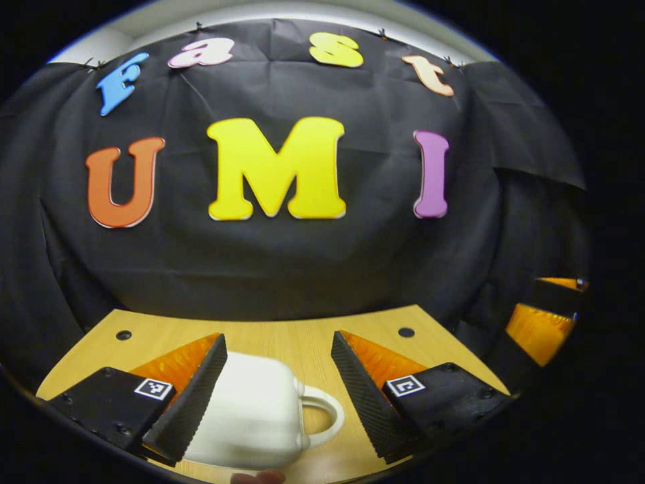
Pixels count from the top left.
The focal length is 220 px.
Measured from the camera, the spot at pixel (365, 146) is 51cm away.
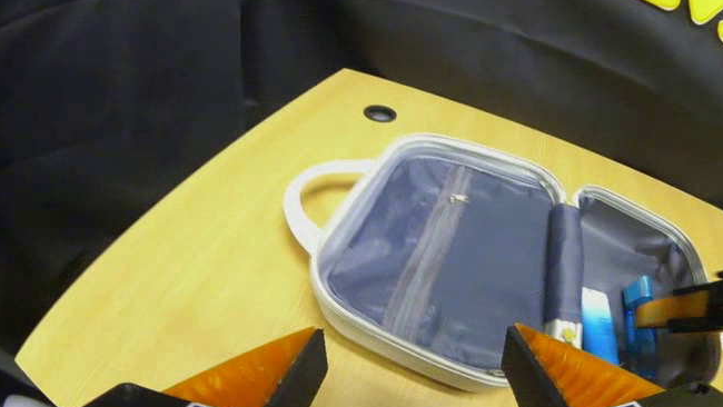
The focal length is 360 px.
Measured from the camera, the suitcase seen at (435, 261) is 29cm away.
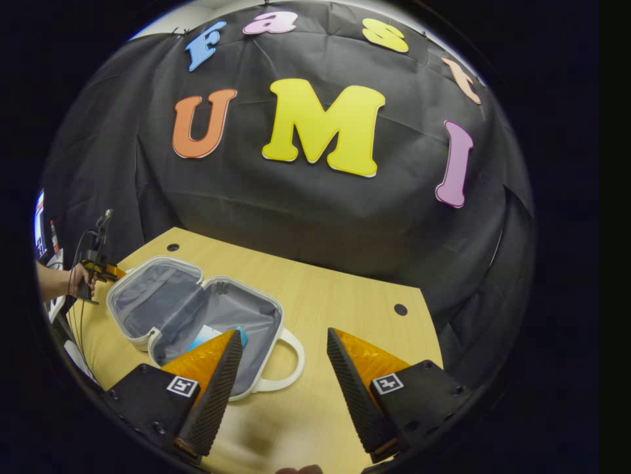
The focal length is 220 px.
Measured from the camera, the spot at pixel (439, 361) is 41cm away.
